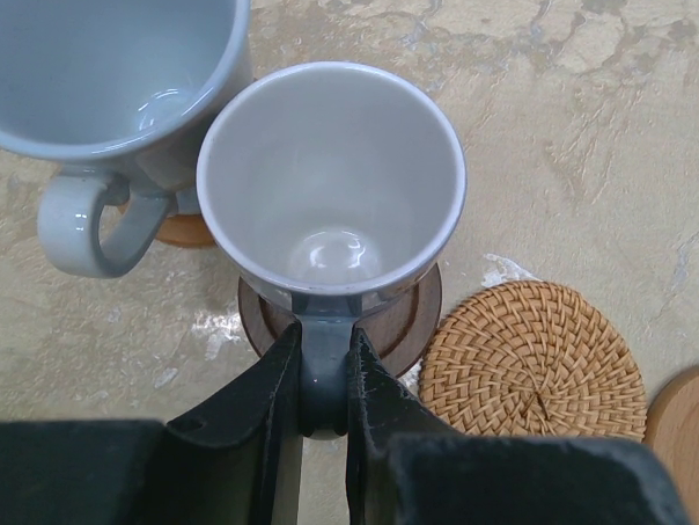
Input: Work out how far the point at [625, 145] is from the point at [601, 198].
(A) 0.8 cm
(B) 0.4 cm
(C) 1.6 cm
(D) 3.2 cm
Output: D
Input: the depth at the point at [623, 420]?
(A) 13.5 cm
(B) 6.7 cm
(C) 19.1 cm
(D) 9.5 cm
Output: C
Input: What depth would a depth sensor at the camera report for the point at [625, 145]?
(A) 22.1 cm
(B) 11.7 cm
Output: A
Input: How much is the distance from the point at [473, 158] to the point at [669, 334]?
(A) 3.4 cm
(B) 6.4 cm
(C) 12.1 cm
Output: C
Input: Straight-line distance, the point at [678, 316] to the point at [623, 420]?
(A) 10.6 cm
(B) 5.7 cm
Output: B
Input: What's the depth to the point at [678, 316]?
(A) 9.6 cm
(B) 20.6 cm
Output: B
Input: how far away is the point at [440, 297] from the camera in this shot
(A) 11.2 cm
(B) 20.0 cm
Output: B
Input: Is the point at [473, 158] more distant from the camera than 29 cm?
(A) No
(B) Yes
Output: A
